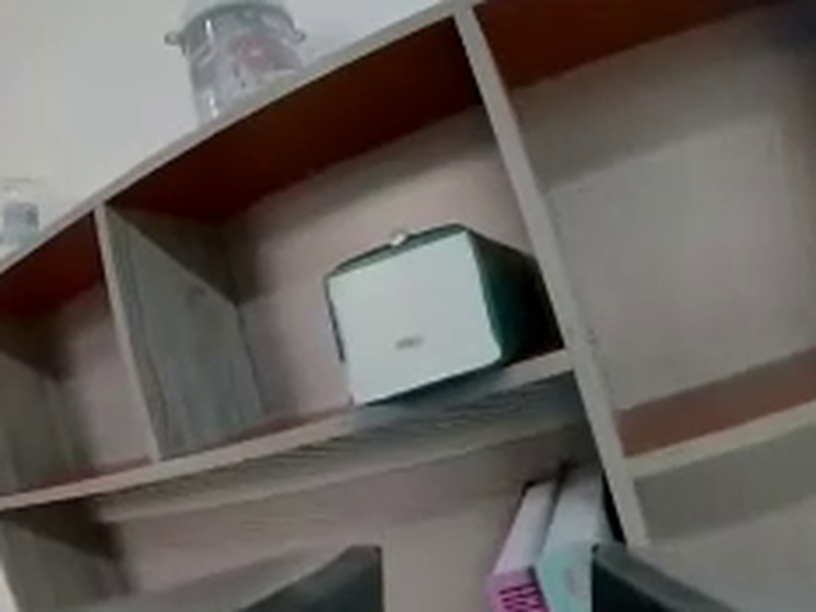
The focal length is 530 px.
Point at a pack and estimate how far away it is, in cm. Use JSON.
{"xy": [439, 312], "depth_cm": 25.7}
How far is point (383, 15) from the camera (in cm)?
44.1
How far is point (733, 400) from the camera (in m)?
0.307
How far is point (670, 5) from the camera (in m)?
0.334
